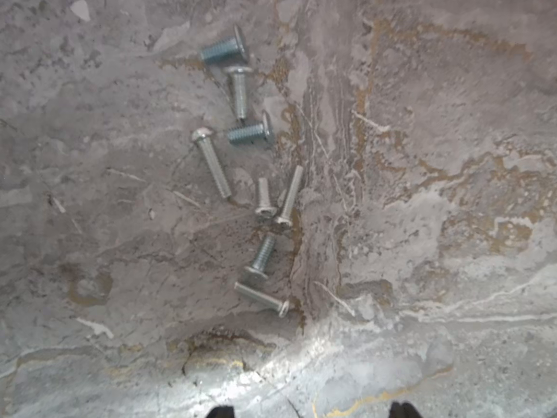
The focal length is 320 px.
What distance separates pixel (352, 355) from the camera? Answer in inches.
Around 5.1 inches
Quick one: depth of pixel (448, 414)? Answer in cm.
Around 13.7 centimeters
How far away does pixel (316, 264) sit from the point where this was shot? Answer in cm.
Around 12.5 centimeters
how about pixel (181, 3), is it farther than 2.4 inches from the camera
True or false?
True
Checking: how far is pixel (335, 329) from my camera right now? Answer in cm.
Around 12.7 centimeters
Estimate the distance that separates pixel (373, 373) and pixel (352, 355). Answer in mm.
Around 13 millimeters
